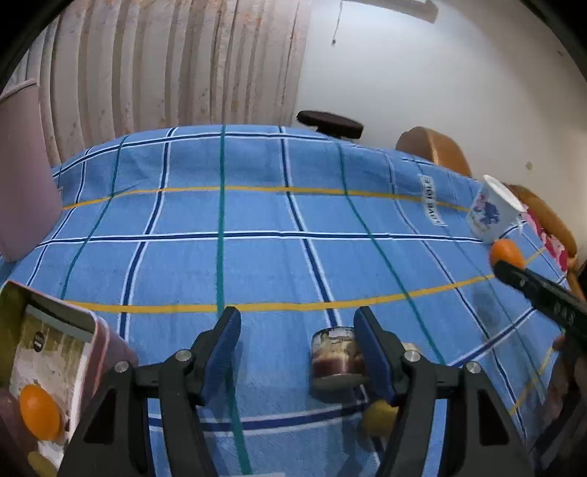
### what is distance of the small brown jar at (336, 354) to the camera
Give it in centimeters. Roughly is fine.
11 cm

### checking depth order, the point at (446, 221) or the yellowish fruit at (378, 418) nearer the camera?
the yellowish fruit at (378, 418)

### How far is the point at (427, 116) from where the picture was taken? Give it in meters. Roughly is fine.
1.74 m

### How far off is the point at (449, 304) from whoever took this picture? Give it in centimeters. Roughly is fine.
18 cm

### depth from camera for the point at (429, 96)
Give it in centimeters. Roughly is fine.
159 cm

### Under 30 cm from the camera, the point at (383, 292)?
yes

